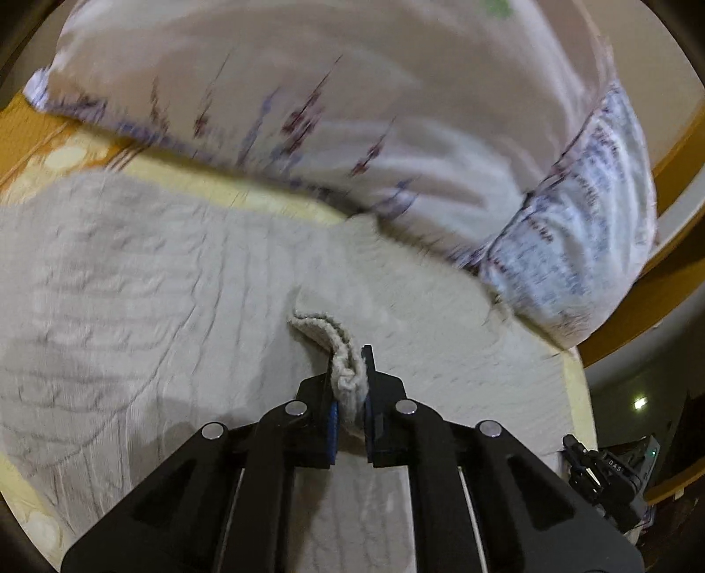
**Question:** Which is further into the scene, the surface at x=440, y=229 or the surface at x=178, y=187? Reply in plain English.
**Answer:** It would be the surface at x=440, y=229.

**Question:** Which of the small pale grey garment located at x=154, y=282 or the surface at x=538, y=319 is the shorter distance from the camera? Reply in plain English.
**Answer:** That would be the small pale grey garment located at x=154, y=282.

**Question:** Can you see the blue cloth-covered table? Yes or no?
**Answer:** No

